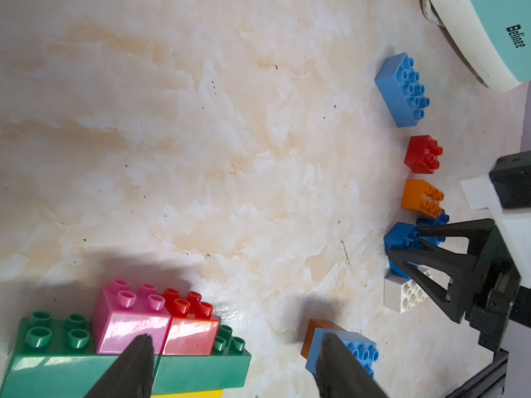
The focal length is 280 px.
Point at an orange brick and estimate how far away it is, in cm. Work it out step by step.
Pixel: (422, 198)
Edges: (419, 214), (426, 182)
Span in pixels = √((426 - 419)² + (214 - 182)²) = 33 px
True span ≈ 3.5 cm
Distance from the camera = focal length · true span / span in pixels = 280 · 3.5 / 33 = 29.7 cm
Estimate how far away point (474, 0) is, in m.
0.293
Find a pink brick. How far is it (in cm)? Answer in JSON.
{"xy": [131, 312], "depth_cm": 13.4}
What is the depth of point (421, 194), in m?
0.309
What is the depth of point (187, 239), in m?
0.181
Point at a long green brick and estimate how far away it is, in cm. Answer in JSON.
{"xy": [53, 373], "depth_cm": 11.8}
